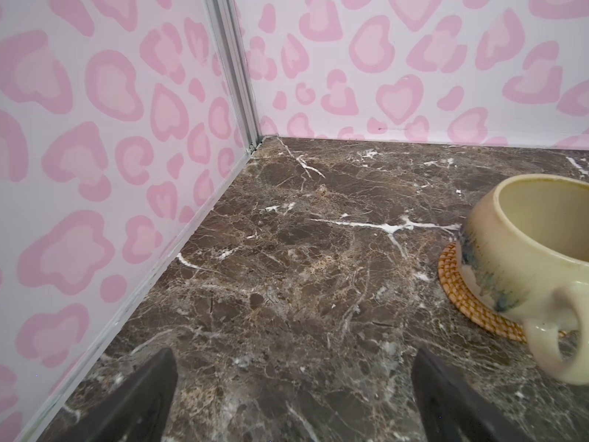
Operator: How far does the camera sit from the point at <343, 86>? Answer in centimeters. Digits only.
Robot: 44.0
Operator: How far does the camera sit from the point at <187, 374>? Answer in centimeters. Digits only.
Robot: 22.2
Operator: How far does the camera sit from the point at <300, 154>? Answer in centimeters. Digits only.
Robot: 44.9
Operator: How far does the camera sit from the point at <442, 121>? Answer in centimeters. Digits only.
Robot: 42.4
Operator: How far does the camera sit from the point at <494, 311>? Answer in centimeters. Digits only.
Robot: 19.7
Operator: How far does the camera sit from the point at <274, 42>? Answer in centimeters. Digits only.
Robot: 43.2
